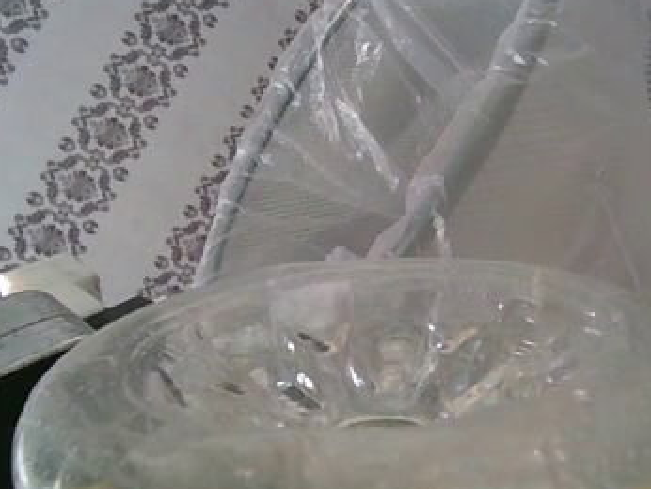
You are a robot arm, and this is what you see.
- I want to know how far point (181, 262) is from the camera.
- About 78.4 cm
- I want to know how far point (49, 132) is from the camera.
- About 72.4 cm
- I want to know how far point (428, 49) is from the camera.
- About 42.9 cm
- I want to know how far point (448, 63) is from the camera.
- About 42.9 cm
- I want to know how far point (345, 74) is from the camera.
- About 44.6 cm
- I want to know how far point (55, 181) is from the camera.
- About 73.2 cm
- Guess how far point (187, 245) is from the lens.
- About 78.4 cm
